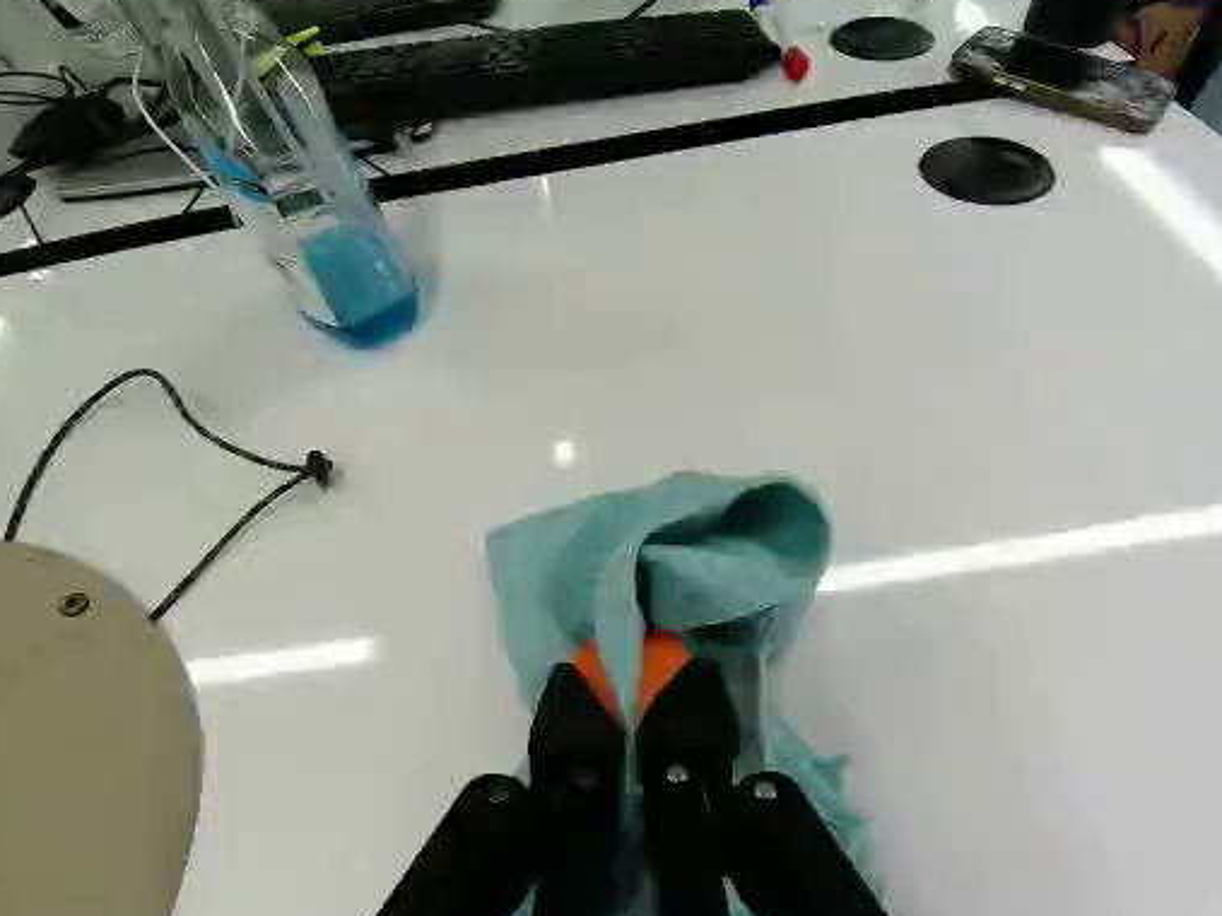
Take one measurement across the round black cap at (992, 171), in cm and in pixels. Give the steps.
Real size ≈ 9.1 cm
Edge pixels: (919, 164), (1053, 177)
Size in pixels = √((1053 − 919)² + (177 − 164)²) = 135 px
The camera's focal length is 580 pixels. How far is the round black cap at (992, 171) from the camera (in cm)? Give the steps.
Distance = focal length × real size ÷ size in pixels = 580 × 9.1 ÷ 135 = 39.1 cm
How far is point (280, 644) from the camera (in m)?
0.261
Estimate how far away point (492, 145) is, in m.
0.473
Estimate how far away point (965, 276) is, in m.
0.353
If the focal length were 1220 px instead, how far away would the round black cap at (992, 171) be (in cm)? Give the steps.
Distance = focal length × real size ÷ size in pixels = 1220 × 9.1 ÷ 135 = 82.2 cm
